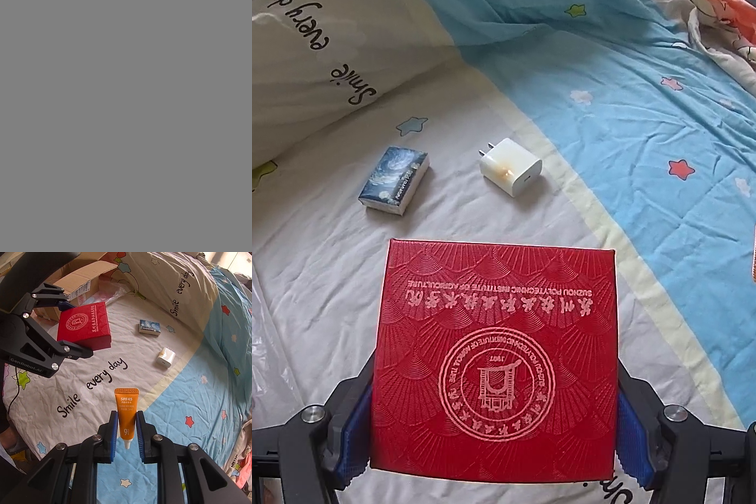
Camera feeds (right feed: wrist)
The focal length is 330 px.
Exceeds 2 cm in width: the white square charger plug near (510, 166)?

Yep

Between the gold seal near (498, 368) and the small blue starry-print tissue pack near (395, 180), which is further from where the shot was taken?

From the camera's viewpoint, the farther of the small blue starry-print tissue pack near (395, 180) and the gold seal near (498, 368) is the small blue starry-print tissue pack.

